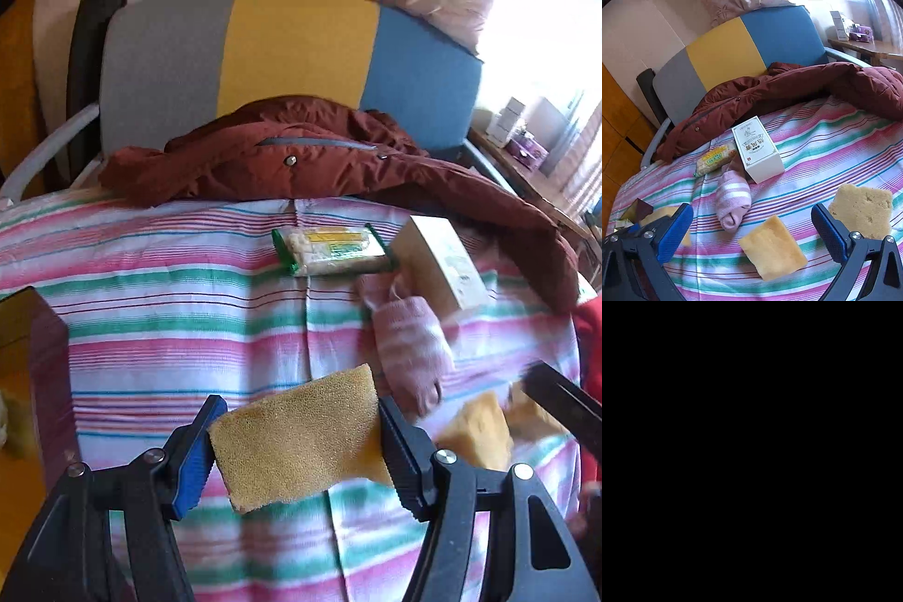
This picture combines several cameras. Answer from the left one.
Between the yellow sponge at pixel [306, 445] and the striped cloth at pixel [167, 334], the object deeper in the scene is the striped cloth.
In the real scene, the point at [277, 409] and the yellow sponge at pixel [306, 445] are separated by 17 millimetres, point to point.
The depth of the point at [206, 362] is 190 millimetres.
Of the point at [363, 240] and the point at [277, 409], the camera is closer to the point at [277, 409].
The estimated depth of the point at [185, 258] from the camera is 235 millimetres.
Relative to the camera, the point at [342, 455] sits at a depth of 91 millimetres.
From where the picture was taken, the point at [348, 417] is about 99 millimetres away.
